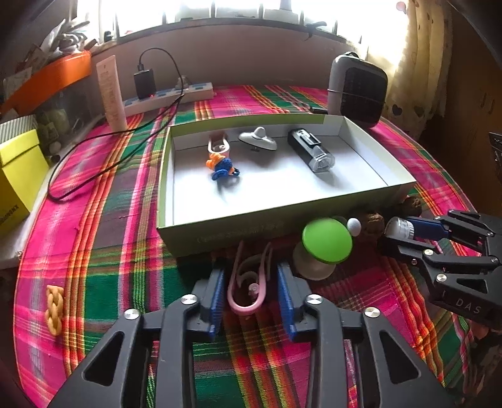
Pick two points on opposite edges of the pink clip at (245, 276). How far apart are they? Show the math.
Actual size ≈ 2.2 cm
Endpoints: (231, 273), (266, 281)
Apparent size = √((266 − 231)² + (281 − 273)²) = 36 px
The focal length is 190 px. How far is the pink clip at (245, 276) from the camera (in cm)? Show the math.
Depth = focal length × actual size / apparent size = 190 × 2.2 / 36 = 11.6 cm
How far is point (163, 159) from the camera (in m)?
0.15
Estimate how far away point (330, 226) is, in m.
0.12
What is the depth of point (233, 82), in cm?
47.2
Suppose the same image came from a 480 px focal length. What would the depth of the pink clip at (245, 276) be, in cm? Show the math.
Depth = focal length × actual size / apparent size = 480 × 2.2 / 36 = 29.3 cm
